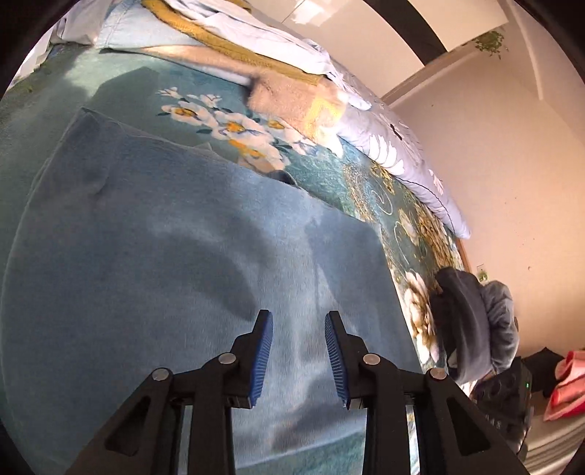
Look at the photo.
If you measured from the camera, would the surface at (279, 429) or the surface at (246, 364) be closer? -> surface at (246, 364)
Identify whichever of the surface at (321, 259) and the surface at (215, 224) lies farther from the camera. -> surface at (321, 259)
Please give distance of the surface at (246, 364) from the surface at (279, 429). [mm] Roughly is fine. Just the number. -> 84
